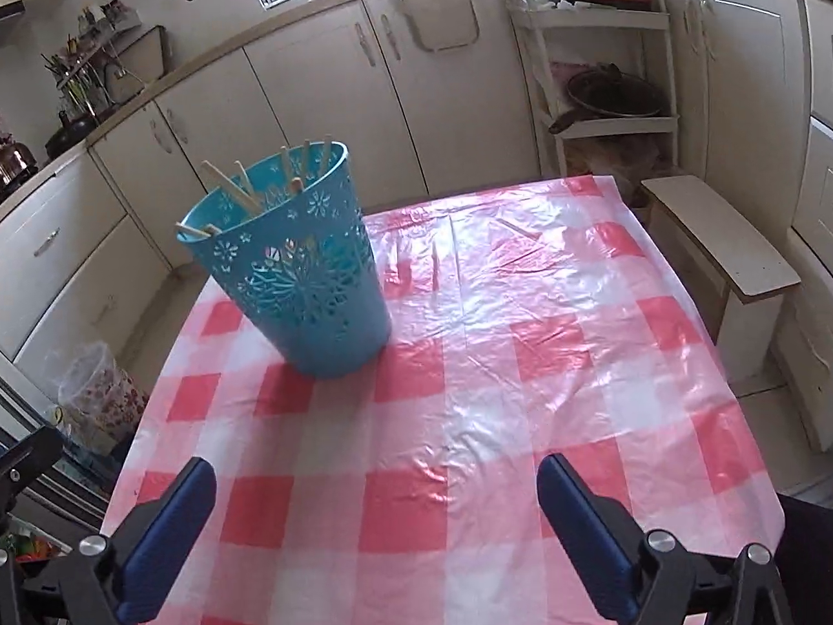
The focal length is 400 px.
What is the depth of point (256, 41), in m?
0.84
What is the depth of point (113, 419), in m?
0.92
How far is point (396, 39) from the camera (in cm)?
82.8
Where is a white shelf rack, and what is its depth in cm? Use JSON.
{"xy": [551, 105], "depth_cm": 78.5}
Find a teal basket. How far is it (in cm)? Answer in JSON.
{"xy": [299, 271], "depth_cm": 24.4}
